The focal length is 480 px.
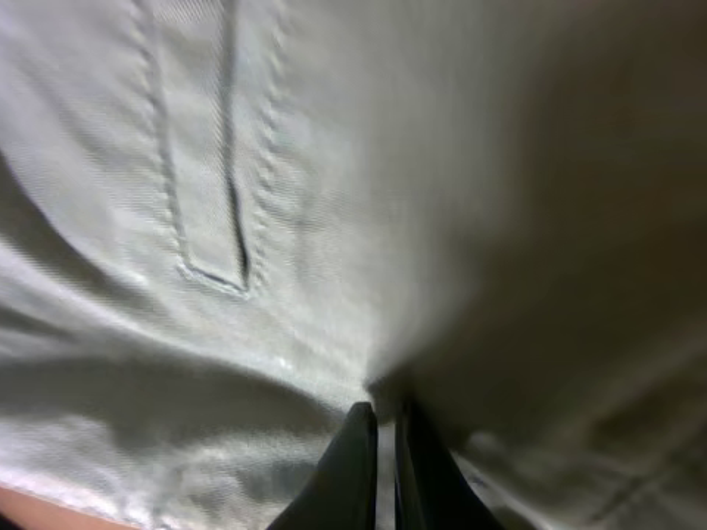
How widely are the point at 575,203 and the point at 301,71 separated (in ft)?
0.141

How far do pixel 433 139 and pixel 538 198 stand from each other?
1.7 cm

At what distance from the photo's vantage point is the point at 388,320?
0.285ft

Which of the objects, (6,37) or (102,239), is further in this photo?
(102,239)

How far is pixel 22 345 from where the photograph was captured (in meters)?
0.124

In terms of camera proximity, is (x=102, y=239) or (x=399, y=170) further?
(x=102, y=239)

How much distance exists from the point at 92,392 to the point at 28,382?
1.8cm

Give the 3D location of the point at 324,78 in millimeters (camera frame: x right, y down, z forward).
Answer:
(-4, -26, 67)

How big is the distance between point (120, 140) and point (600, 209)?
7.9cm

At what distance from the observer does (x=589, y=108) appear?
5.9 centimetres

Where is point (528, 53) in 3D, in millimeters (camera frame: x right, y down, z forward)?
(22, -26, 57)

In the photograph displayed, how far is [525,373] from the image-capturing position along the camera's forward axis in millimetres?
83

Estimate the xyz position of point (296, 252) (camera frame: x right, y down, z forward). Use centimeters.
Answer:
(-1.0, -0.2, 8.6)

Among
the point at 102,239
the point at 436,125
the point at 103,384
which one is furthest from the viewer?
the point at 103,384

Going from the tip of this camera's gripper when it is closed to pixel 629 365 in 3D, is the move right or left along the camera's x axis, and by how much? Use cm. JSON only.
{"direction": "right", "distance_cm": 4.0}

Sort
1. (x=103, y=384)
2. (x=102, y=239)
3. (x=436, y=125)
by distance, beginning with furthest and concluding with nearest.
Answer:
(x=103, y=384)
(x=102, y=239)
(x=436, y=125)

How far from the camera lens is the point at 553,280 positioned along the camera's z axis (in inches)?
2.91

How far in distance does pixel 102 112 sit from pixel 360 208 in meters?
0.047

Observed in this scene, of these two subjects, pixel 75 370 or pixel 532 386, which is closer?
pixel 532 386

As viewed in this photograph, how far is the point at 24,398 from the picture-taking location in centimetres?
13.3

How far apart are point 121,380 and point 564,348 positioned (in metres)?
0.105

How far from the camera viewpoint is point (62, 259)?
10.8 centimetres

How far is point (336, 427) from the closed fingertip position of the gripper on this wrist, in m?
0.013

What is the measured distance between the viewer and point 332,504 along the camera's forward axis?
0.058 m

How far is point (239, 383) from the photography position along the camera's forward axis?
0.111 m

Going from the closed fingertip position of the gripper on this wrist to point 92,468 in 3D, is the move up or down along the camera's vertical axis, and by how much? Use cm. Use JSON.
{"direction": "down", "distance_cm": 2.3}

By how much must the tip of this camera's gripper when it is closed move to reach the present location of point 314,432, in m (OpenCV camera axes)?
(-0.015, 0.003, 0.012)
